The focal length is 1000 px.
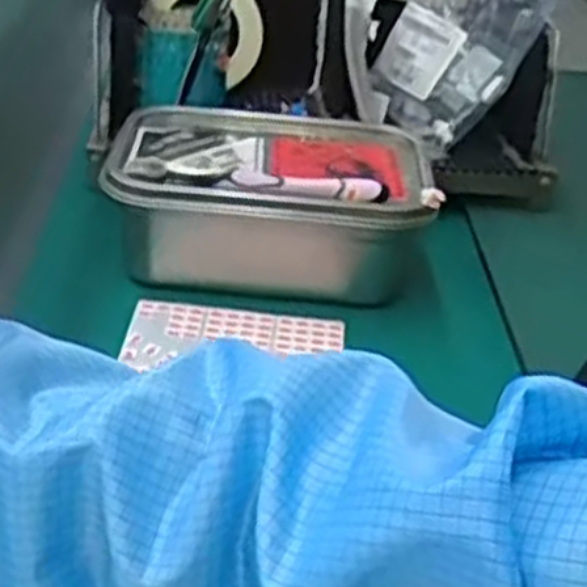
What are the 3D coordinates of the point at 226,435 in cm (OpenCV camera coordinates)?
(-2.3, 4.9, 34.5)

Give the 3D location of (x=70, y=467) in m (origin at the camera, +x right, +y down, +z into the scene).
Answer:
(-0.078, 0.060, 0.343)

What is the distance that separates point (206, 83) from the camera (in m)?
0.86

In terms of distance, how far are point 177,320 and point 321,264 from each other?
111mm

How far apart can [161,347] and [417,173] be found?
0.26 meters

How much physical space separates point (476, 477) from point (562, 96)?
3.004 ft

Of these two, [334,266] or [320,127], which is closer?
[334,266]

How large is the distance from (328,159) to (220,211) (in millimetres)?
120

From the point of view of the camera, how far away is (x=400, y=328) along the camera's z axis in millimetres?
748

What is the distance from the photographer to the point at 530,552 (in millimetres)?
275

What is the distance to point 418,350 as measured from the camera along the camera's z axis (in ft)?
2.45

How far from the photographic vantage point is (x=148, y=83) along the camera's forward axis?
2.821ft

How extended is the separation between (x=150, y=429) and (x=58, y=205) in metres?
0.46

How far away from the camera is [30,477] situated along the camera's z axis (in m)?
0.34

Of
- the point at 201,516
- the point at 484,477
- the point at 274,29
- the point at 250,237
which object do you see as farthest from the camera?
the point at 274,29

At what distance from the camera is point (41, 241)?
786 millimetres

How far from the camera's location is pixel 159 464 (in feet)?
1.16

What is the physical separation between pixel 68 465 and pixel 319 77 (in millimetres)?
753

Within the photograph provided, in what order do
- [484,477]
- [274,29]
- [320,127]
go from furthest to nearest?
[274,29]
[320,127]
[484,477]

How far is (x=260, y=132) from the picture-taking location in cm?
80.3

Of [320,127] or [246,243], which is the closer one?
[246,243]

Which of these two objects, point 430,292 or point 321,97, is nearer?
point 430,292

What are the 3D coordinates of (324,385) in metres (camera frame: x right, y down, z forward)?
(0.011, 0.033, 0.360)
